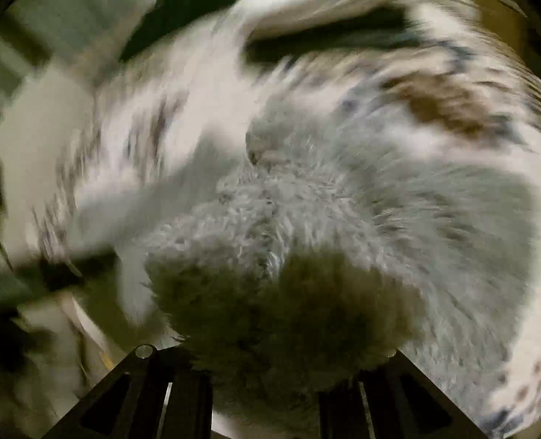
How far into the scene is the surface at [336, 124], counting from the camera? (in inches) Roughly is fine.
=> 5 inches from the camera.
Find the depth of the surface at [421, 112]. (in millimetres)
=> Its depth is about 107 millimetres.
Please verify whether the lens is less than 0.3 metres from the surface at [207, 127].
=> yep
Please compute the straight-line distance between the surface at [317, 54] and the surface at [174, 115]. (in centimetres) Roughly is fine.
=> approx 14 centimetres
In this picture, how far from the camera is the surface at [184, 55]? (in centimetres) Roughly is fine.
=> Its depth is about 26 centimetres.
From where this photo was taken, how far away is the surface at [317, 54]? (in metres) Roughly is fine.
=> About 0.16 metres from the camera.
